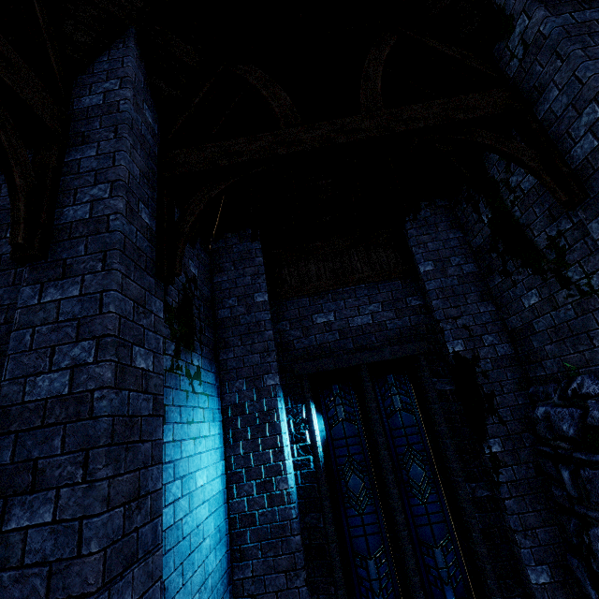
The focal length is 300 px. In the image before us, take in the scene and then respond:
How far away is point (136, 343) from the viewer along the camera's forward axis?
2490 mm

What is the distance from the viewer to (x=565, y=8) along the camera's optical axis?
3129 millimetres

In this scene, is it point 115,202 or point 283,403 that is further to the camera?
point 283,403

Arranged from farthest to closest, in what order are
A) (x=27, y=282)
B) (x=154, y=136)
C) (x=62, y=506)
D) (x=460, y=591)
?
(x=460, y=591) > (x=154, y=136) > (x=27, y=282) > (x=62, y=506)

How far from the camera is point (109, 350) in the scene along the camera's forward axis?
2.17 meters

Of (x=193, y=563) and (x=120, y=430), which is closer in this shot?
(x=120, y=430)

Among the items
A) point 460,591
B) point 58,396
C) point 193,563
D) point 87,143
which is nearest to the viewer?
point 58,396

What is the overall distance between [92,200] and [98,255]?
0.60 metres

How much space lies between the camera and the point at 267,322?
17.4ft

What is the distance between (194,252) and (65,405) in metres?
3.55

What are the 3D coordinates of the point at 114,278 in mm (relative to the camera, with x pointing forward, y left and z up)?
(2381, 1469, 167)

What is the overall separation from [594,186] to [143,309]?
445cm

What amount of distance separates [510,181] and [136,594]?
19.8 feet

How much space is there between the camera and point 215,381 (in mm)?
5102

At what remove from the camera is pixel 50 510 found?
1.81m

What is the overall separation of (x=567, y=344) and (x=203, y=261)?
574 cm

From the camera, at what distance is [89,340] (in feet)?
7.20

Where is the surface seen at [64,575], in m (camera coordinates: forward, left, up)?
(1.69, 1.33, -1.55)

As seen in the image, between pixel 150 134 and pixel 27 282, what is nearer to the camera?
pixel 27 282

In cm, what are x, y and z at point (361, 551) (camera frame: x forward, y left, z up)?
(451, -94, -380)

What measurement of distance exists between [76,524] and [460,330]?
5.18m

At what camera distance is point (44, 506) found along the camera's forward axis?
182cm

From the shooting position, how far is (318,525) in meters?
4.40
